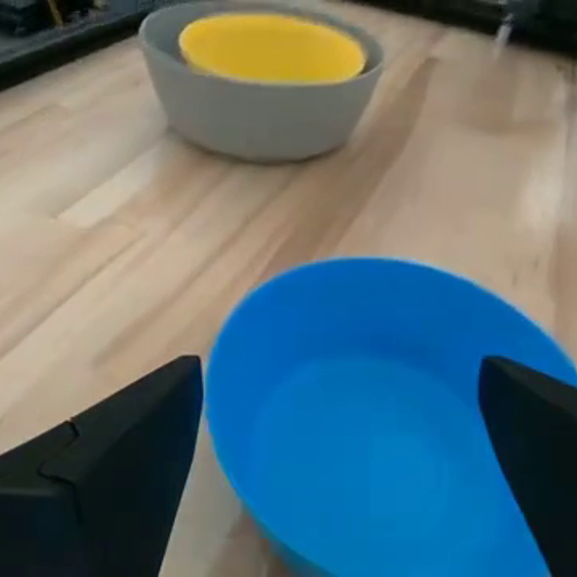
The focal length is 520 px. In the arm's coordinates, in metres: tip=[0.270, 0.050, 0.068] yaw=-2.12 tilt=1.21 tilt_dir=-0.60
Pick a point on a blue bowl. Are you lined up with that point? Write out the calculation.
Blue bowl: pixel (398, 407)
Where the gripper would land if lowered straight down: (296, 550)
Gap right in the image ≈ 0.040 m
Gap up in the image ≈ 0.055 m
Image right, in the arm's axes = (cos(yaw), sin(yaw)) = (cos(-2.12), sin(-2.12)) = (-0.522, -0.853)
Image up, in the arm's axes = (-sin(yaw), cos(yaw)) = (0.853, -0.522)
Move = gap right × image right + gap up × image up = 0.040 × (-0.522, -0.853) + 0.055 × (0.853, -0.522) = (0.026, -0.063) m
Goal = tip + move = (0.270, 0.050) + (0.026, -0.063) = (0.296, -0.013) m
Length of the move = √(0.026² + (-0.063)²) = 0.068 m
Lined up (within 0.02 m)? 0.068 ≥ 0.02, so no
